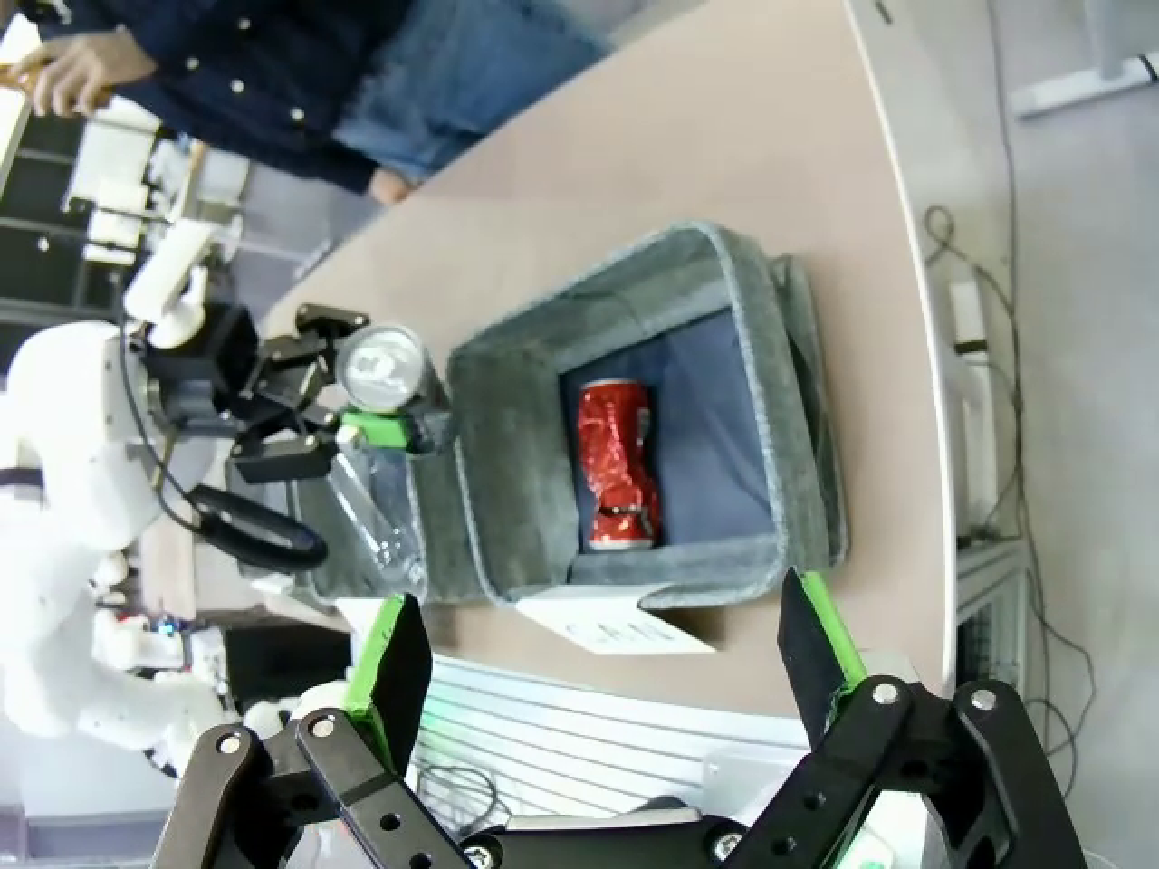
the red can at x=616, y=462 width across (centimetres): 5.0
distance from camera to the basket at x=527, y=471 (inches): 22.9
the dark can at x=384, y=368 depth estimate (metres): 0.365
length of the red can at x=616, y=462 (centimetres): 12.6
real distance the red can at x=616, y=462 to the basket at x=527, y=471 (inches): 4.7
